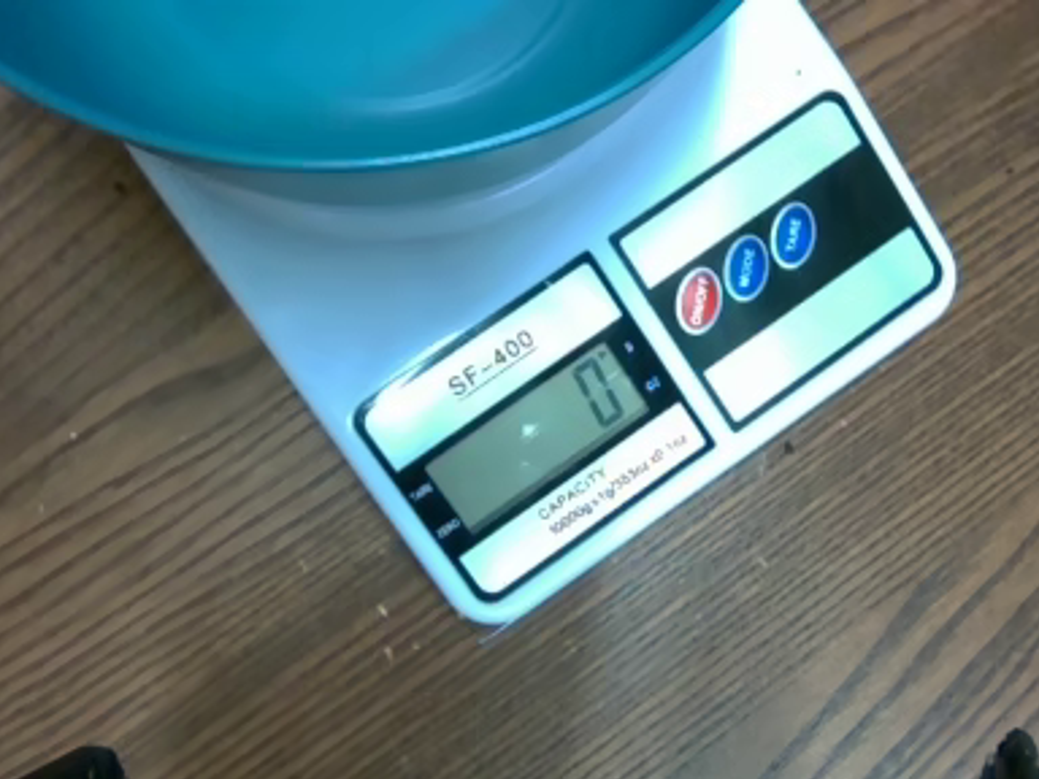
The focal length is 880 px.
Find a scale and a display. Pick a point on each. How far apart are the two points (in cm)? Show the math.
Scale: at (553, 336), depth ~ 20.5 cm
Display: at (583, 404), depth ~ 20.8 cm
Difference across the image ~ 1.7 cm
Depth difference = 20.8 - 20.5 = 0.3 cm
Distance = sqrt(difference across the image**2 + depth difference**2) = sqrt(1.7**2 + 0.3**2) = 1.7 cm
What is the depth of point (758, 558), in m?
0.229
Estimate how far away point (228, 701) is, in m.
0.217
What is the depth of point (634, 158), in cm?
20.6
